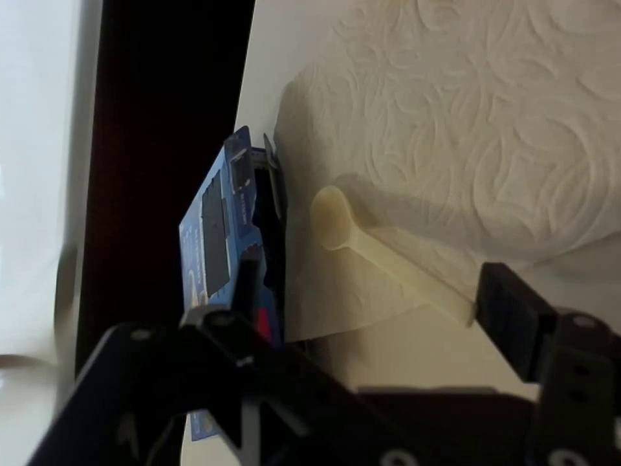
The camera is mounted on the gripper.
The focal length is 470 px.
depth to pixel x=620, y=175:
15.1cm.
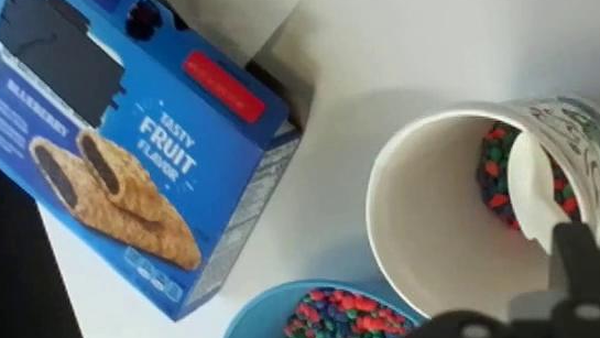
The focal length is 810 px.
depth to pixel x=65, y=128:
51.5cm.
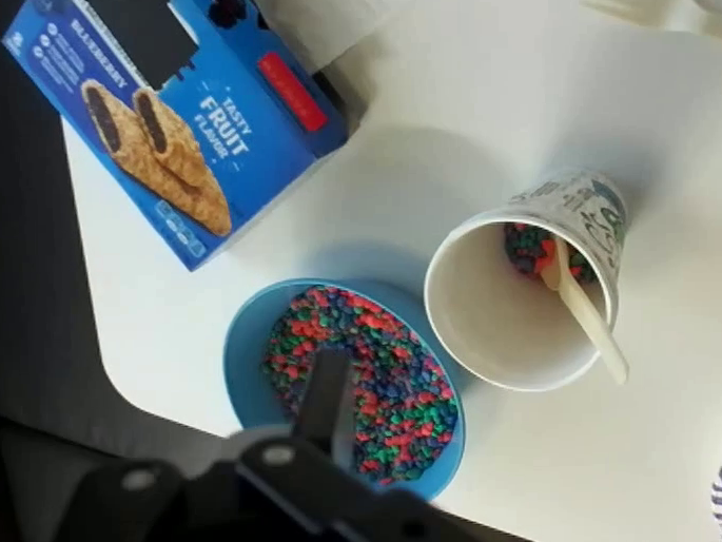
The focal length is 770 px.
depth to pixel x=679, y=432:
47.3cm.
